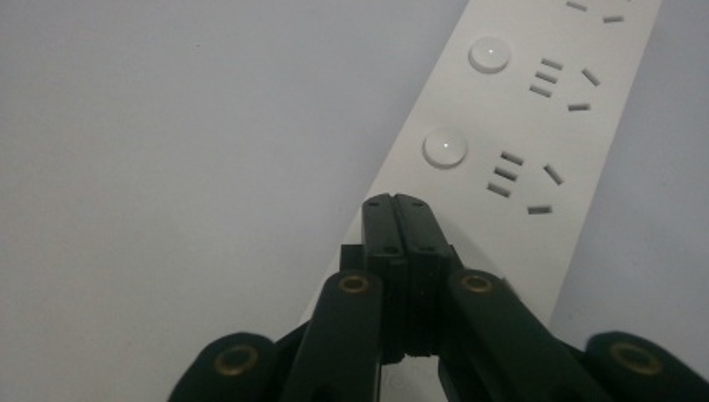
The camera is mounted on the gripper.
Which is nearer to the camera, would you say: the point at (199, 180) or the strip near (520, 126)? Reply in plain English.
Between the point at (199, 180) and the strip near (520, 126), the one that comes first in depth is the strip near (520, 126).
Which is nearer to the camera, would you say: the round button near (447, 149) or the point at (228, 231)? Reply in plain English.
Between the round button near (447, 149) and the point at (228, 231), the one that comes first in depth is the round button near (447, 149).
Which is nearer to the camera, would you say: the point at (109, 134) or the point at (484, 191)? Reply in plain English.
Between the point at (109, 134) and the point at (484, 191), the one that comes first in depth is the point at (484, 191).
Which is nearer to the camera, would you say: the point at (47, 230) or the point at (460, 146)? Reply in plain English.
Between the point at (47, 230) and the point at (460, 146), the one that comes first in depth is the point at (460, 146).
What depth would a depth sensor at the camera report for the point at (169, 377), in inches? Reply in plain English.
The point at (169, 377) appears at a camera distance of 5.3 inches.
